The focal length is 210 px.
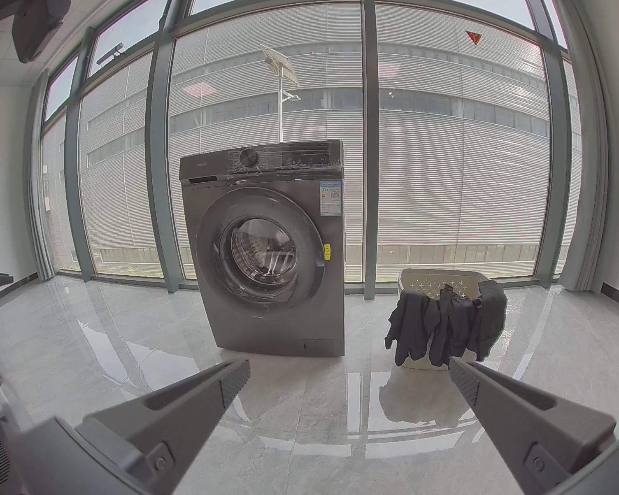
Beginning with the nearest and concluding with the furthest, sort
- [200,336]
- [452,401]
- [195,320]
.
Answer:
[452,401] → [200,336] → [195,320]

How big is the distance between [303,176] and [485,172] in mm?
1275

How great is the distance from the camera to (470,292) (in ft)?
2.47

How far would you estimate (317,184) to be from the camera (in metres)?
0.65

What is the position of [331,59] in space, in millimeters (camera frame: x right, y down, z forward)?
(92, -1169, 1063)

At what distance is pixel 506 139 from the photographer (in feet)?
3.22

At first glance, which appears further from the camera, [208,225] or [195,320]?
[195,320]

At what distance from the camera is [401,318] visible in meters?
0.65

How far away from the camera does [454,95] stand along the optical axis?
976mm

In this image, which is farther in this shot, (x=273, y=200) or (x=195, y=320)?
(x=195, y=320)

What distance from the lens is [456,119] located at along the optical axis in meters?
1.02

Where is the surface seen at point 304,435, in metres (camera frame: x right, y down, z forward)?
(-0.035, 0.570, 0.522)

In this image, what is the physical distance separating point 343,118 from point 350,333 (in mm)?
1214

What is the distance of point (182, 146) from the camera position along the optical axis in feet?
4.50

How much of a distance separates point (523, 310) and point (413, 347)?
1.00 metres

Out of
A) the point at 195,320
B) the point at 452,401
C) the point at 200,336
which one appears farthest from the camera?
the point at 195,320

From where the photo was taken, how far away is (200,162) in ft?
2.27

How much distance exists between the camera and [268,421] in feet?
1.90

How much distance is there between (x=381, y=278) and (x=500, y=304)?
913mm

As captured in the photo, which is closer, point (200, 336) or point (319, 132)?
point (200, 336)

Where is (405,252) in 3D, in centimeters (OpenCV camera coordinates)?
(63.4, 3.2, 132.4)

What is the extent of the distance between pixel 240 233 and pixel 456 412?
3.224ft

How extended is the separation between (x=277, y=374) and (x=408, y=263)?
105.7cm
